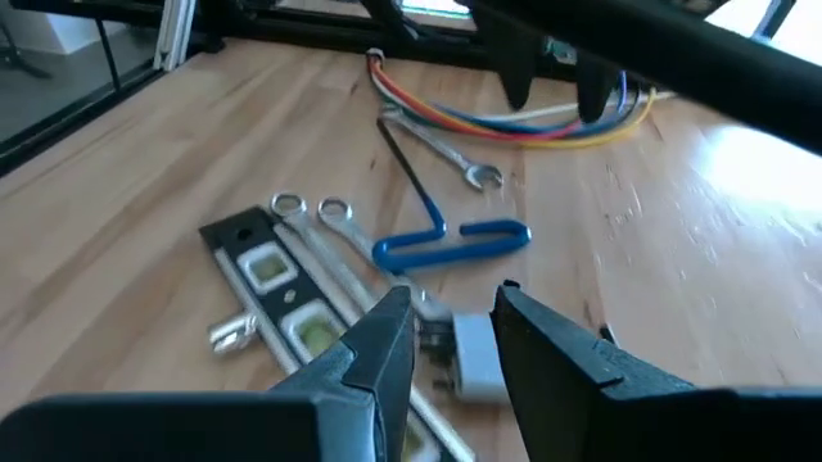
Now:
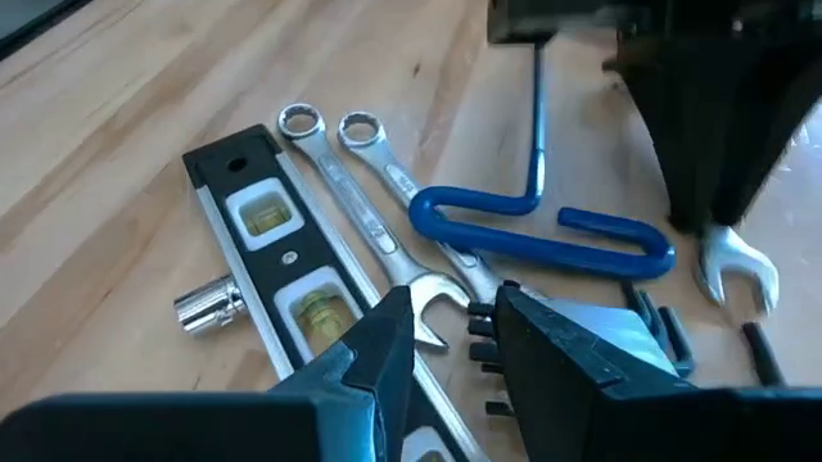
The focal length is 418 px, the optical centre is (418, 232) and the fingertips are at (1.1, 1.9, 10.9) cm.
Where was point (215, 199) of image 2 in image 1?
[230, 258]
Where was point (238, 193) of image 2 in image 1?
[246, 253]
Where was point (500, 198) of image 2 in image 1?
[425, 232]
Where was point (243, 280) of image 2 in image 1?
[259, 311]
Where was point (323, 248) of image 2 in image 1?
[312, 288]
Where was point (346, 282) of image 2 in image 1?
[332, 310]
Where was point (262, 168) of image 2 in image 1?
[263, 236]
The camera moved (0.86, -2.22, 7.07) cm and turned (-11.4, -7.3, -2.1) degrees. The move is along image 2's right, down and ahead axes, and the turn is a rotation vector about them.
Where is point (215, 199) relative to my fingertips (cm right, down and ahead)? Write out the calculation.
Match in image 1: (230, 258)
Lens distortion: small
Without the rotation = (230, 258) rotated by (11.4, 7.3, 2.1) degrees = (290, 169)
Shift in x = 290 - 215 = 75 px
Pixels from centre = 290 - 418 = -128 px
Depth = (focal length · move right - pixels from centre · move ahead) / shift = (418 · 0.86 - (-128) · 7.07) / 75 = (359.48 - (-904.96)) / 75 = 1264.44 / 75 = 16.9 cm
Right of the camera = (x - centre x) · depth / focal length = (215 - 418) · 16.9 / 418 = -8.2 cm
Down from the camera = (y - centre y) · depth / focal length = (199 - 232) · 16.9 / 418 = -1.3 cm
Offset = (right, down, depth) - fingertips = (-8.2, -1.3, 16.9) - (1.1, 1.9, 10.9) = (-9.3, -3.2, 6.0) cm
Would closing now pinch that exact spot? no
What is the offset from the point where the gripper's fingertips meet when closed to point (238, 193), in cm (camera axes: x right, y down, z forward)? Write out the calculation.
Match in image 1: (246, 253)
Lens distortion: small
Without the rotation = (246, 253) rotated by (11.4, 7.3, 2.1) degrees = (305, 165)
Shift in x = 305 - 238 = 67 px
Pixels from centre = 305 - 418 = -113 px
Depth = (focal length · move right - pixels from centre · move ahead) / shift = (418 · 0.86 - (-113) · 7.07) / 67 = (359.48 - (-798.91)) / 67 = 1158.39 / 67 = 17.3 cm
Right of the camera = (x - centre x) · depth / focal length = (238 - 418) · 17.3 / 418 = -7.4 cm
Down from the camera = (y - centre y) · depth / focal length = (193 - 232) · 17.3 / 418 = -1.6 cm
Offset = (right, down, depth) - fingertips = (-7.4, -1.6, 17.3) - (1.1, 1.9, 10.9) = (-8.5, -3.5, 6.4) cm
Would closing now pinch that exact spot? no
